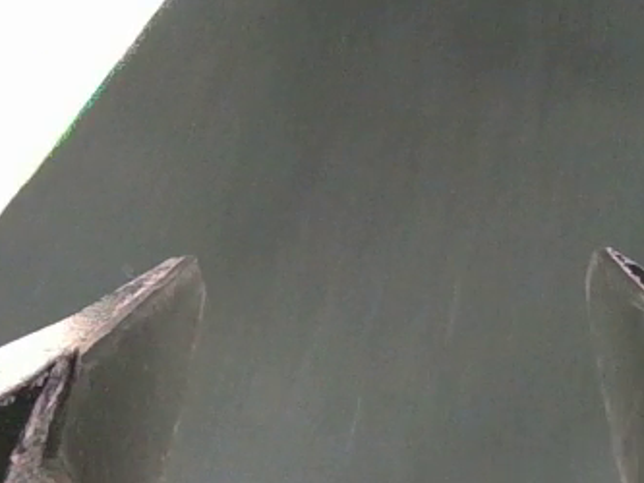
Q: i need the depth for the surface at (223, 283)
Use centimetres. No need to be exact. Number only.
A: 20
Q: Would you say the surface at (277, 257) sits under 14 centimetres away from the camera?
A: no
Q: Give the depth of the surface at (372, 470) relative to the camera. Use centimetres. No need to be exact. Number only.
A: 24
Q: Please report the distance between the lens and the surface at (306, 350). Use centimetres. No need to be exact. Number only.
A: 21
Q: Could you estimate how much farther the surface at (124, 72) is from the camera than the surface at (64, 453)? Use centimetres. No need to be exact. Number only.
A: 8
